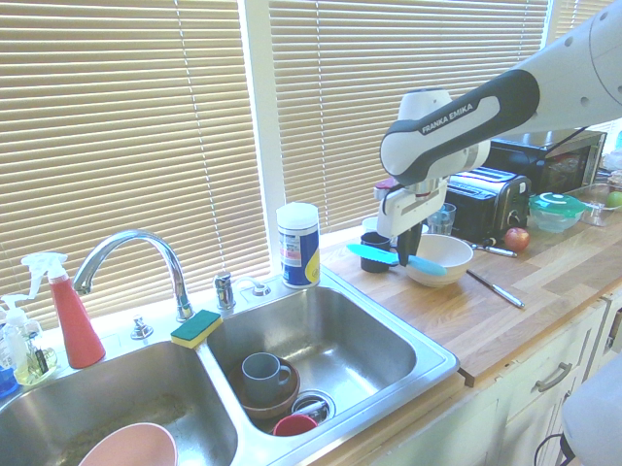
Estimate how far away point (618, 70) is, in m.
0.354
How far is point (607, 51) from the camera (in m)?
0.355
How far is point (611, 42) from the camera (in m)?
0.351
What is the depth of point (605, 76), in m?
0.364
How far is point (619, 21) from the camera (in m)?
0.346
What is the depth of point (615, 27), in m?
0.348
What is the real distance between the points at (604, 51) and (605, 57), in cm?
0.5
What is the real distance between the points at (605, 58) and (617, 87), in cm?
3.0
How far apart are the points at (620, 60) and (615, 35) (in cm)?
2.3
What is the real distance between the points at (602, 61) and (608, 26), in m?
0.030
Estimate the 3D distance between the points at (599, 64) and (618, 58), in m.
0.016
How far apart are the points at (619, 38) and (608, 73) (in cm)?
3.0
